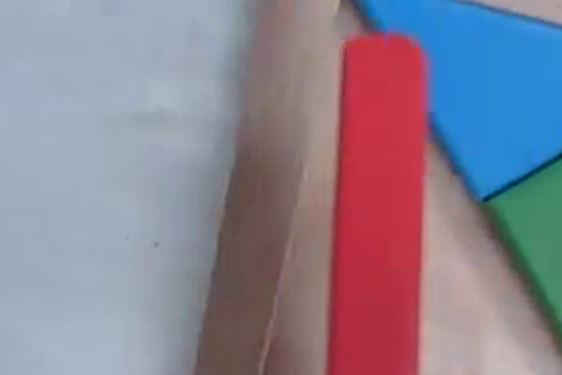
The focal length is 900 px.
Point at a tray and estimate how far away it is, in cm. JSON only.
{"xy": [246, 294], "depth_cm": 13.7}
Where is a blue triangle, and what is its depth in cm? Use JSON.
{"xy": [519, 74], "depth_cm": 12.0}
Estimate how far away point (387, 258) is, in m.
0.099
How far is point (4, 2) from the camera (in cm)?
12.6
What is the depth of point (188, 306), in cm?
13.8
